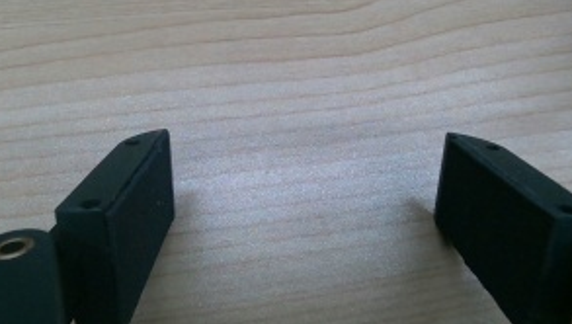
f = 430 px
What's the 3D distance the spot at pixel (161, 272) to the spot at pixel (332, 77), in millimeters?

~74mm

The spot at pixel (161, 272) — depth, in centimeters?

~10.2cm

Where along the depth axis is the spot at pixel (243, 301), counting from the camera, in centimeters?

~10.1cm

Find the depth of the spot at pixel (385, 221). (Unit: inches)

~4.3in

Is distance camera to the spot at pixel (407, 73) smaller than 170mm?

yes

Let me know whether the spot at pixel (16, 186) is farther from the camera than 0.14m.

no

